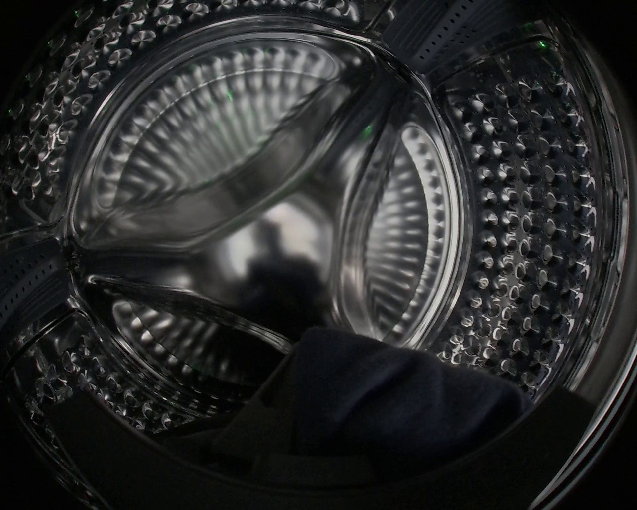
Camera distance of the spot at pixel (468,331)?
The camera is 17.4 centimetres from the spot at pixel (468,331).
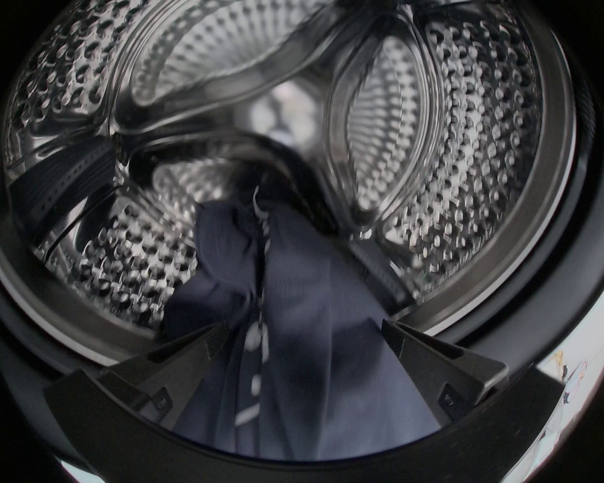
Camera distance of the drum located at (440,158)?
The camera is 20.0 centimetres from the drum located at (440,158).
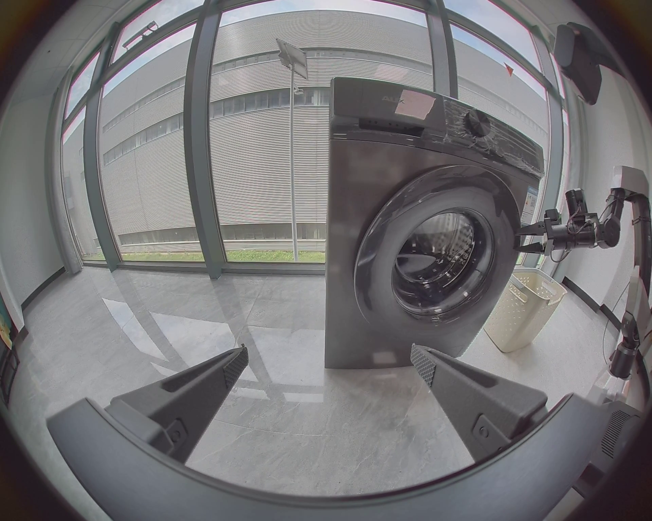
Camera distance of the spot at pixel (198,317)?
The camera is 78.7 centimetres from the spot at pixel (198,317).
